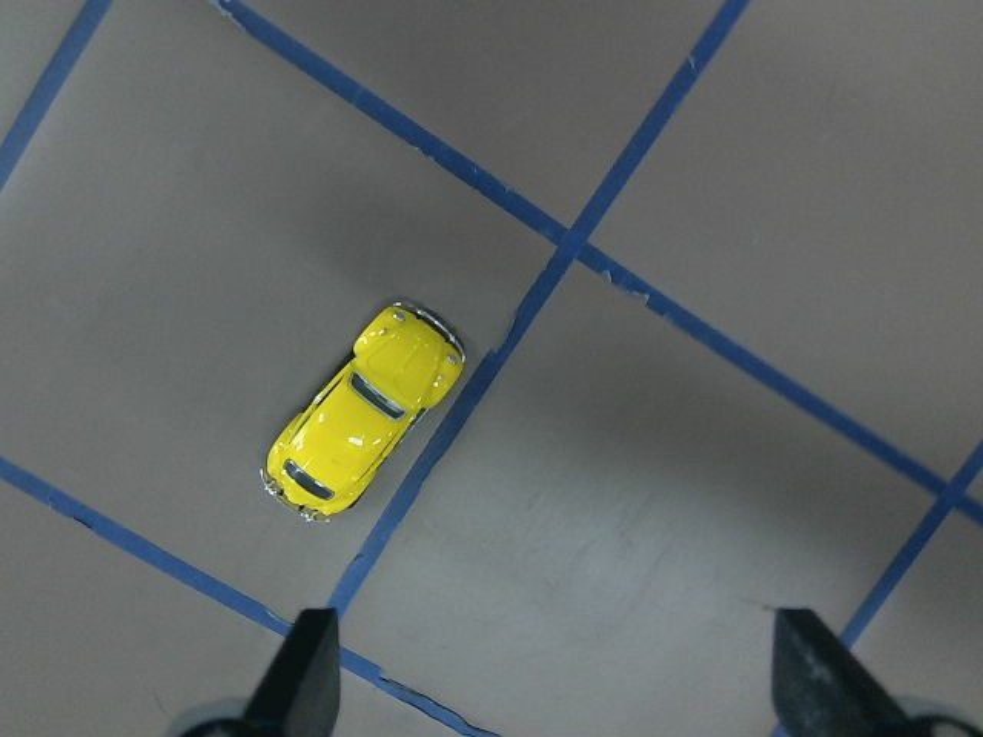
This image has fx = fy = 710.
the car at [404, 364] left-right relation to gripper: Left
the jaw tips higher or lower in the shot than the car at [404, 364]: Lower
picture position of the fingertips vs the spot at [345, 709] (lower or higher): Higher
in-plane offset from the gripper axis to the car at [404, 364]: 54 mm left; 42 mm up
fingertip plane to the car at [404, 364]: 162 mm
